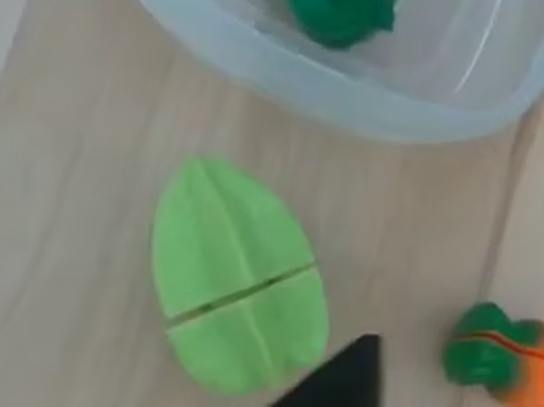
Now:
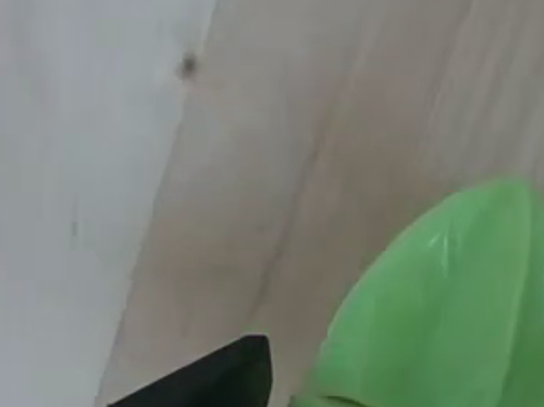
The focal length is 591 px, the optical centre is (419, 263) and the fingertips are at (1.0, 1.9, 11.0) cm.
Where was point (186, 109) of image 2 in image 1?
out of view
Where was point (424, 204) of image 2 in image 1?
[159, 193]
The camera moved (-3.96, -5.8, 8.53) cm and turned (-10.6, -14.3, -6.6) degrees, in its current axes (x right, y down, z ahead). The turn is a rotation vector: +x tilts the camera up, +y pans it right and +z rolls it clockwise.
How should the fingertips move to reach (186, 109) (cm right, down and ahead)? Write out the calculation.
In image 1: out of view, so can't triangulate
Depth by eye ≈ 11.9 cm
Right of the camera = (x - centre x) * depth / focal length = (186 - 419) * 11.9 / 591 = -4.7 cm
Down from the camera = (y - centre y) * depth / focal length = (109 - 263) * 11.9 / 591 = -3.1 cm
Offset = (right, down, depth) - fingertips = (-4.7, -3.1, 11.9) - (1.0, 1.9, 11.0) = (-5.7, -5.0, 0.9) cm
Would closing now pinch that exact spot? no
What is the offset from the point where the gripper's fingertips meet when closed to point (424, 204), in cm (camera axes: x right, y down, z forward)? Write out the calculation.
In image 1: (159, 193)
Lens distortion: small
With the camera's turn undone = (159, 193) rotated by (10.6, 14.3, 6.6) degrees = (329, 67)
Shift in y = 67 - 204 = -137 px
Pixels from centre = 67 - 263 = -196 px
Depth = (focal length * move down - pixels from centre * move ahead) / shift = (591 * (-5.8) - (-196) * 8.53) / (-137) = (-3427.8 - (-1671.88)) / (-137) = -1755.92 / (-137) = 12.8 cm
Right of the camera = (x - centre x) * depth / focal length = (424 - 419) * 12.8 / 591 = 0.1 cm
Down from the camera = (y - centre y) * depth / focal length = (204 - 263) * 12.8 / 591 = -1.3 cm
Offset = (right, down, depth) - fingertips = (0.1, -1.3, 12.8) - (1.0, 1.9, 11.0) = (-0.9, -3.2, 1.8) cm
Would closing now pinch that exact spot? no
